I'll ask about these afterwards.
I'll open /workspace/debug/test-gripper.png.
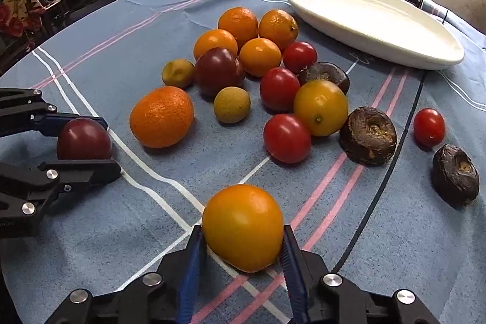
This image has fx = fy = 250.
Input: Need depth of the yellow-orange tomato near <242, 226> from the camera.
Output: 100 millimeters
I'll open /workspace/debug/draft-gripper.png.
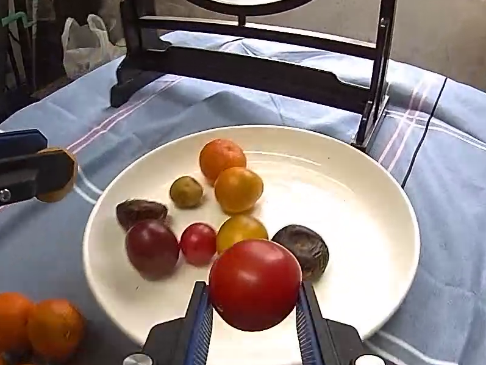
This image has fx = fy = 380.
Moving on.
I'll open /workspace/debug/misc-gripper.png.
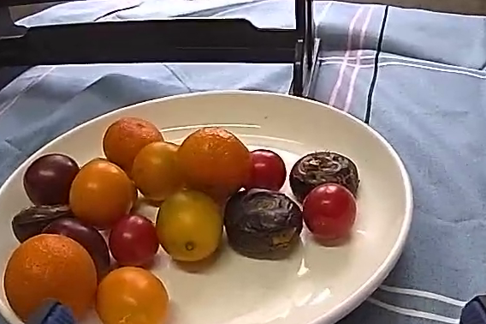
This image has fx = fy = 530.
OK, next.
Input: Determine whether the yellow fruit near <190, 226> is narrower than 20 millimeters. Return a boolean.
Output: False
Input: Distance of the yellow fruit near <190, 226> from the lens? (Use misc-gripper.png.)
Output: 271 millimeters
